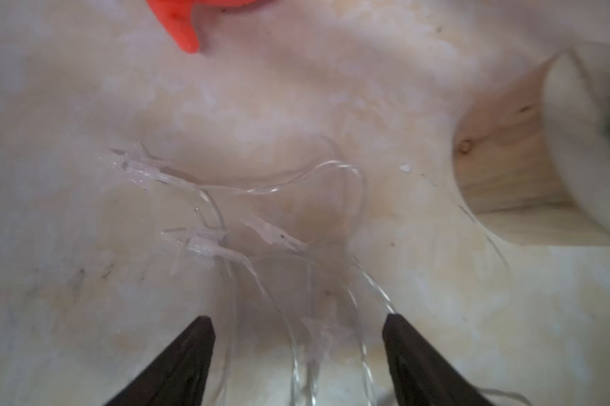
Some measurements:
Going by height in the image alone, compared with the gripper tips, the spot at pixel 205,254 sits higher.
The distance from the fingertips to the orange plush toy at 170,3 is 147 mm.
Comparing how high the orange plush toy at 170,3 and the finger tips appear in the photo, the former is higher.
